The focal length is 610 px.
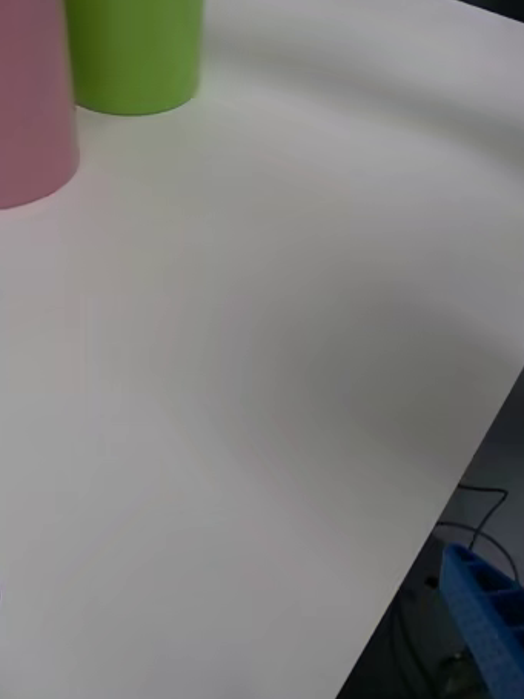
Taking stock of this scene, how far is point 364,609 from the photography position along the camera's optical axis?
0.312m

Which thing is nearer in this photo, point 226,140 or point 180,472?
point 180,472

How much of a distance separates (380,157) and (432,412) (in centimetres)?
30.9

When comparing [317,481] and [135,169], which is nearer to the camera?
[317,481]

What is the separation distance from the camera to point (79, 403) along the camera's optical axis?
37.8cm

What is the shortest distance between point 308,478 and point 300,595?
7.2 cm

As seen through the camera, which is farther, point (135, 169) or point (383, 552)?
point (135, 169)

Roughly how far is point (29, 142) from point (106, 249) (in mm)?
98

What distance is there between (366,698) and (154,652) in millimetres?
684

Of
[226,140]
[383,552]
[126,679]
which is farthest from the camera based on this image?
[226,140]

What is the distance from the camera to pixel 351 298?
0.471m

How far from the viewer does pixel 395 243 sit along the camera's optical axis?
52.3cm

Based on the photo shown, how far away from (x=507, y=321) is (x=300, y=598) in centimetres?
27.6

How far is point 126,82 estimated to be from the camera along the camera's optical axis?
578mm

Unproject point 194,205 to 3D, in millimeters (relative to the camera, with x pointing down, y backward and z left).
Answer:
(-123, -525, 58)

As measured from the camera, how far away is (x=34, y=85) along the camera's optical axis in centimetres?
43.7

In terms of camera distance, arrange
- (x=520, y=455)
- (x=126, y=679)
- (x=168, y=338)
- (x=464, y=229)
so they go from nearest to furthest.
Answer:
(x=126, y=679), (x=168, y=338), (x=464, y=229), (x=520, y=455)

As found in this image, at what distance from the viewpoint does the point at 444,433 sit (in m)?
0.393

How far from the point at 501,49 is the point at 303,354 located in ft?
2.061

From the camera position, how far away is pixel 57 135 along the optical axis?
19.10 inches

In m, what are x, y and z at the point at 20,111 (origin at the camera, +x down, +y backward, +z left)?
(-0.173, -0.440, 0.175)

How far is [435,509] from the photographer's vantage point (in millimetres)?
358

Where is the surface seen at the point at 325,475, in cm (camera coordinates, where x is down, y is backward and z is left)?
(7.6, -36.4, -3.8)
